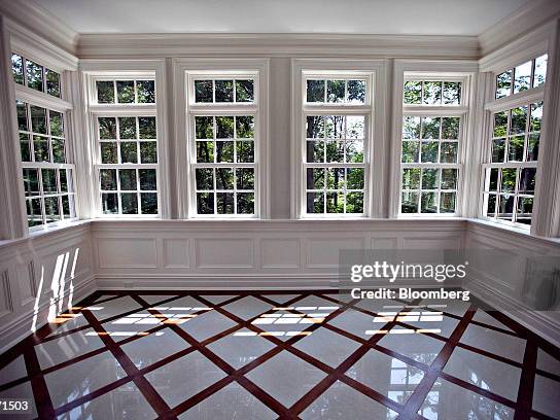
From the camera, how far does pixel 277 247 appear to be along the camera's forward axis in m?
3.58

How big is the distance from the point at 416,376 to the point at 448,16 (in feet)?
10.9

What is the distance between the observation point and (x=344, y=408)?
1.75 meters

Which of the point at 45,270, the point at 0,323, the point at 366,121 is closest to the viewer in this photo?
the point at 0,323

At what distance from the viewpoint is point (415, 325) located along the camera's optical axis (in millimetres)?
2696

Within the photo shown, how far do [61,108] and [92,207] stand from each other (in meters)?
1.15

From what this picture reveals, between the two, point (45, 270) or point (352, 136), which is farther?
point (352, 136)

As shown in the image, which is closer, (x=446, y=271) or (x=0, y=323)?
(x=0, y=323)

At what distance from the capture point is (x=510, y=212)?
313cm

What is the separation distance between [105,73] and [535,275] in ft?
16.5

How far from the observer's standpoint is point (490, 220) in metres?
3.37

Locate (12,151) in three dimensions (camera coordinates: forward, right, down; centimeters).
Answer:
(254, -232, -51)

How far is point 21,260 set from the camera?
2.59 meters

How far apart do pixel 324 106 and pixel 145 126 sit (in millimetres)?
2173

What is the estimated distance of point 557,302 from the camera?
2490 millimetres

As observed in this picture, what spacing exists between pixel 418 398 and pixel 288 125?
283 cm

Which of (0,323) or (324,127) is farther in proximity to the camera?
(324,127)

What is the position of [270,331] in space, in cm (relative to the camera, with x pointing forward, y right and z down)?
(260, -9, 109)

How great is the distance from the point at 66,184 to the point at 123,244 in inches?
36.5

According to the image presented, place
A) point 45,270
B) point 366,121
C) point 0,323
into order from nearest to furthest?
1. point 0,323
2. point 45,270
3. point 366,121

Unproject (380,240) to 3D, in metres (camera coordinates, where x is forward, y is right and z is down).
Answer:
(3.58, 1.24, 0.37)

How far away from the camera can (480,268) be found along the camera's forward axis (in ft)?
11.2

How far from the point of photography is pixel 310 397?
183cm
